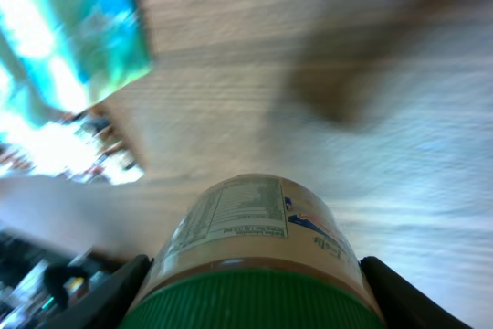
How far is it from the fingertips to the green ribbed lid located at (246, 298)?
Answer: 38 millimeters
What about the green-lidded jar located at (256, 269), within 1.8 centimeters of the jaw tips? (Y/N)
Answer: N
